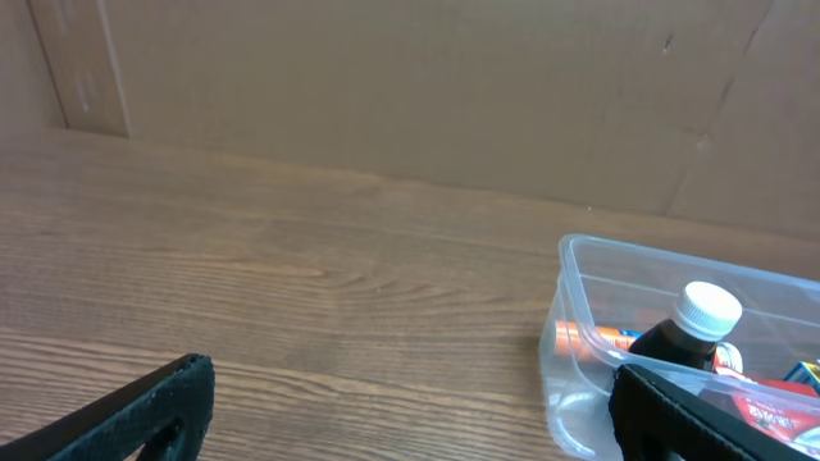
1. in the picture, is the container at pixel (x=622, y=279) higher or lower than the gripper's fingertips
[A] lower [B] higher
[B]
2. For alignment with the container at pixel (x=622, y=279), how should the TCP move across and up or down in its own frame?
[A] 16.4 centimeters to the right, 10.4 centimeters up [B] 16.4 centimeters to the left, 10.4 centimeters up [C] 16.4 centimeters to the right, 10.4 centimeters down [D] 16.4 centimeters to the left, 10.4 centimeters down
[C]
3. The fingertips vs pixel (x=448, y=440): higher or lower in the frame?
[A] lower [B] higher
[B]
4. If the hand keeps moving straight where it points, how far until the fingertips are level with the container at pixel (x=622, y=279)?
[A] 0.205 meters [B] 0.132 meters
[A]
